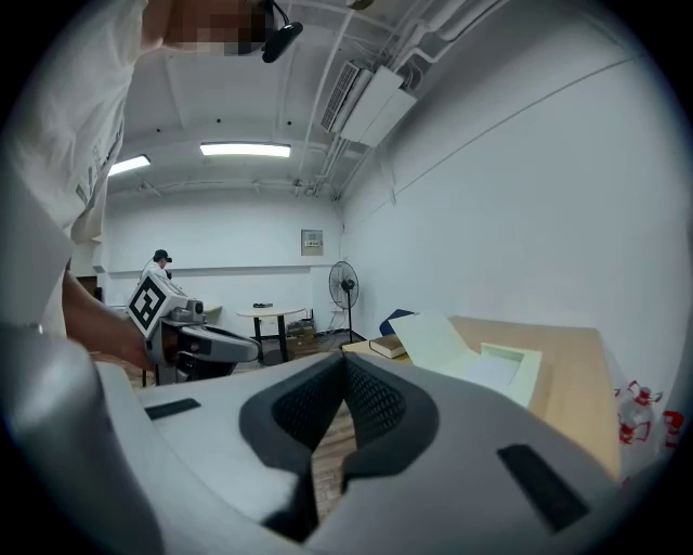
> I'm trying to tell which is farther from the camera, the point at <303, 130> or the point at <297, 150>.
the point at <297, 150>
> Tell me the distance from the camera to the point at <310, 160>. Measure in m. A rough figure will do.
about 2.5 m
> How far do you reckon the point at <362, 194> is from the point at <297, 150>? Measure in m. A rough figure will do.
about 1.3 m
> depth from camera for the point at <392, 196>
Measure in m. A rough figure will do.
about 1.9 m
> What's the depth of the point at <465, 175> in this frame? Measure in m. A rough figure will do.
about 1.0 m
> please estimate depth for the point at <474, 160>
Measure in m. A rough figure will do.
about 0.9 m
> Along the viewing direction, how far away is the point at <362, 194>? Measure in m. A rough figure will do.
about 2.6 m
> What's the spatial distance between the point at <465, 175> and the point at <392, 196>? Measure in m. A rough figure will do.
about 1.0 m
